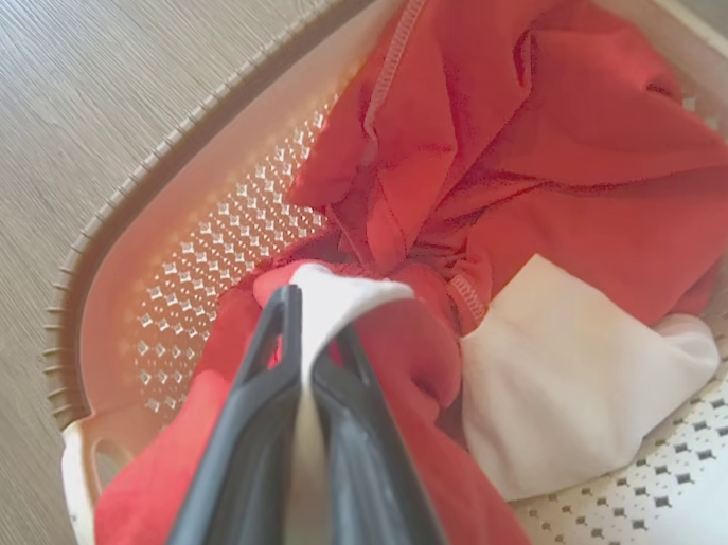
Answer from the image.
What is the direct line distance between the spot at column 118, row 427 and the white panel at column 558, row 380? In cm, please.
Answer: 18.9 cm.
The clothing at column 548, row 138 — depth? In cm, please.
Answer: 24.7 cm.
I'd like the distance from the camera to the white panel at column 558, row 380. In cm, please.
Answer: 24.2 cm.
